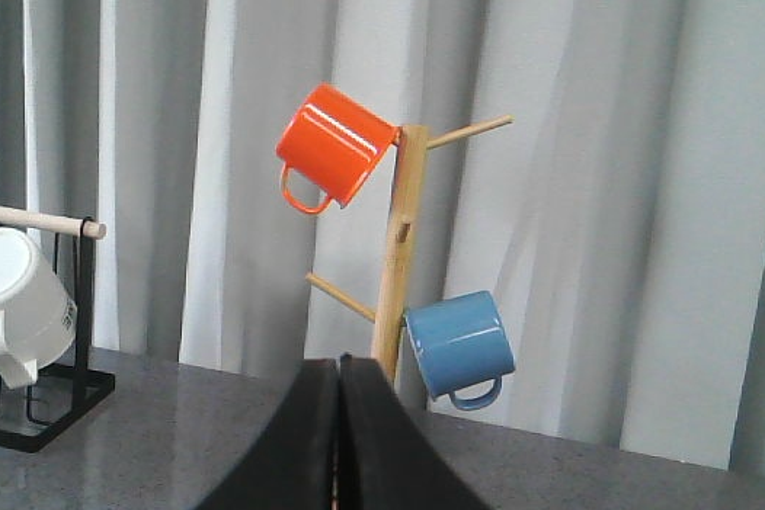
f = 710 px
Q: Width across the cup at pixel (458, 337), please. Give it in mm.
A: around 69 mm
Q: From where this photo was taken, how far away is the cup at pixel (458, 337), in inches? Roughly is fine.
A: around 21 in
